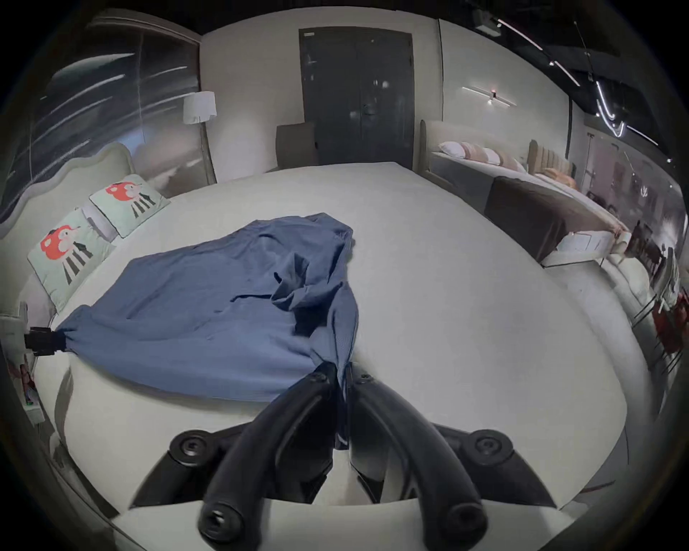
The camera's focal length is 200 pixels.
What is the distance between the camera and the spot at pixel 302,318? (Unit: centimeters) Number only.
20.0
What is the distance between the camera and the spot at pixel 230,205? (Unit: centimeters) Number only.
62.5
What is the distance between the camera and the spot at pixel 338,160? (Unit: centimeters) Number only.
244.4
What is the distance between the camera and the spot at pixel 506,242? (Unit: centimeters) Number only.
36.9
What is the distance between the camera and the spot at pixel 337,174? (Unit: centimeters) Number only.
85.3
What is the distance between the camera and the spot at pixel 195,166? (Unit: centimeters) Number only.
178.7
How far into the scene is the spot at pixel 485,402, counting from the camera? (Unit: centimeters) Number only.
14.5
